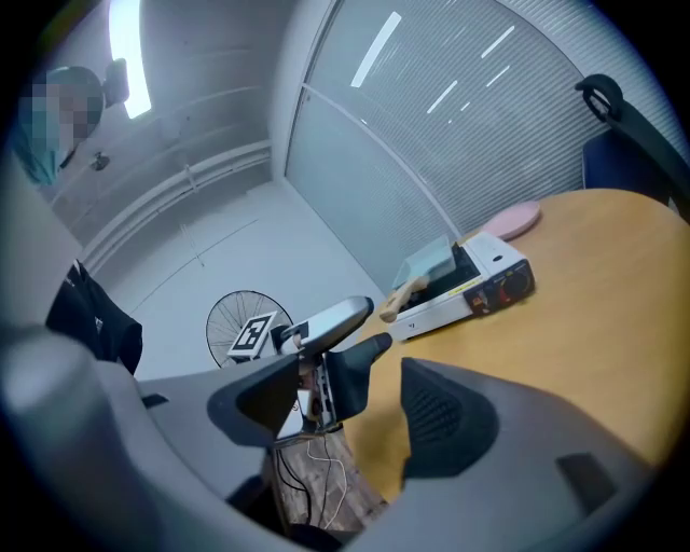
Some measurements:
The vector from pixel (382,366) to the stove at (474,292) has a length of 279 mm.
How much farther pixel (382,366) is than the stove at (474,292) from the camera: 127 mm.
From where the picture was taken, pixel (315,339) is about 142 mm away.
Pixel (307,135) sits 1154 mm from the camera.
